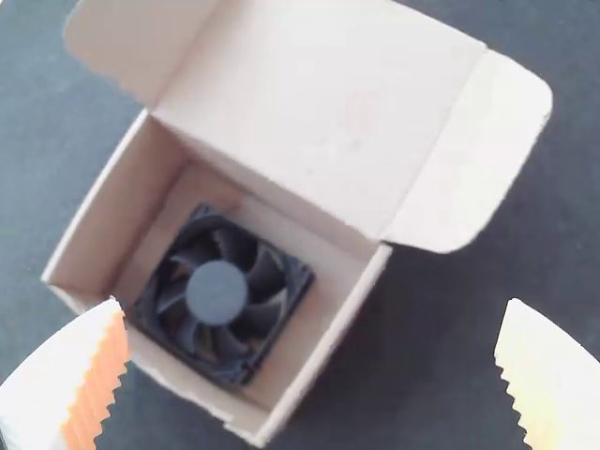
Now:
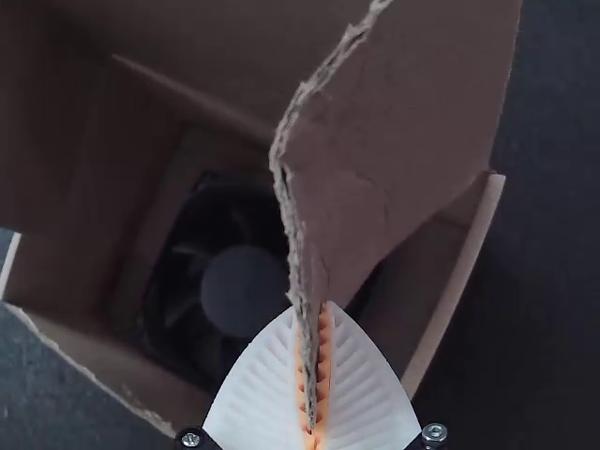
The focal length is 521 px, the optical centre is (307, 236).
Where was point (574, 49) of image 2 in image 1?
hidden
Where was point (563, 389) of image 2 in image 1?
[446, 378]
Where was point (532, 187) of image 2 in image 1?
hidden
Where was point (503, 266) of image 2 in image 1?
[404, 288]
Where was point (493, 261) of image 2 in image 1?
[396, 284]
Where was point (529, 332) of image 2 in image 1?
[420, 335]
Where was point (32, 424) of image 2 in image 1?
hidden
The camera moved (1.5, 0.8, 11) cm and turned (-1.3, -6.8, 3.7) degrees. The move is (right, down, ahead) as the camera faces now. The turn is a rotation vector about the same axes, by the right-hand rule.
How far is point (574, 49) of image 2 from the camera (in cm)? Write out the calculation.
Match in image 1: hidden, so can't triangulate
Estimated depth ≈ 24.1 cm
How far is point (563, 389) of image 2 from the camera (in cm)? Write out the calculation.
Match in image 1: (446, 378)
Lens distortion: too large to triangulate
Estimated depth ≈ 21.4 cm
